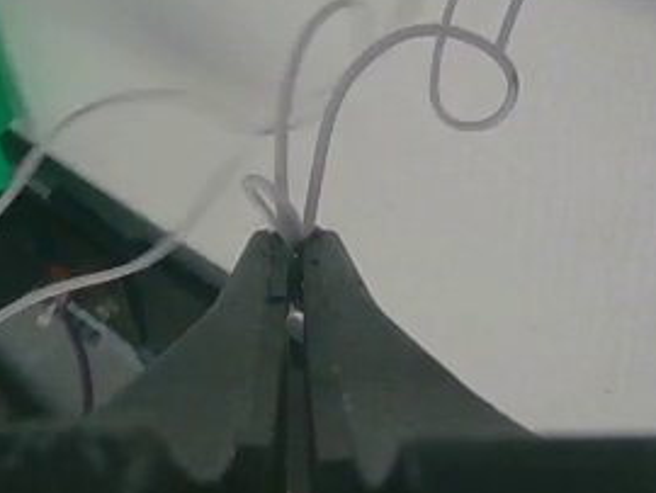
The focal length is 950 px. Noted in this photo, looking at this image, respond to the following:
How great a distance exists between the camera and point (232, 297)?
0.114 metres

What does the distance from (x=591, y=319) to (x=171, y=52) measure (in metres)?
0.169

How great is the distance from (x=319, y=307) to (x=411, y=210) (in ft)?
0.612

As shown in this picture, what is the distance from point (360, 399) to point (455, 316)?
9.20 inches

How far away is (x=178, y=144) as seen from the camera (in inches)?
14.63

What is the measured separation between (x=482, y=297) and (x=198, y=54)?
12.5 cm

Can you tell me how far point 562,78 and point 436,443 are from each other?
0.196 metres

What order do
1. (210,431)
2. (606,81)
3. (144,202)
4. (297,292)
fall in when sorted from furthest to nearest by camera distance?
(144,202) → (606,81) → (297,292) → (210,431)

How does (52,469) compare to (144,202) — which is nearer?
(52,469)

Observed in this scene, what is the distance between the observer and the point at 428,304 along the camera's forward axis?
1.053 feet

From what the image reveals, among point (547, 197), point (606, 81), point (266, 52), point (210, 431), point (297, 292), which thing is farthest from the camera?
point (266, 52)

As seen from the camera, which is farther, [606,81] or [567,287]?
[567,287]

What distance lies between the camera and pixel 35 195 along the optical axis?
1.704 feet

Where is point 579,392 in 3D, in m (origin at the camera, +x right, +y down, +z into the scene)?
(0.076, 0.043, 0.294)

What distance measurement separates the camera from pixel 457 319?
1.033 feet

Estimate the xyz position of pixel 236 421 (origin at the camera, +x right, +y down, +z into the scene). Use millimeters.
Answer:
(-7, 14, 78)

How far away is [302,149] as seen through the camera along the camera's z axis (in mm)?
312

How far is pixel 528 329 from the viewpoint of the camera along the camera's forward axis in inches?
11.46

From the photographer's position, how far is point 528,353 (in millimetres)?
299

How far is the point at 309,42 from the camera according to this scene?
0.274 m

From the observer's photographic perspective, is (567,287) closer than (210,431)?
No

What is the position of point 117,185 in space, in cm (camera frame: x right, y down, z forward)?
(-9.9, -2.9, 44.3)

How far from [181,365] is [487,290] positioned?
0.688ft
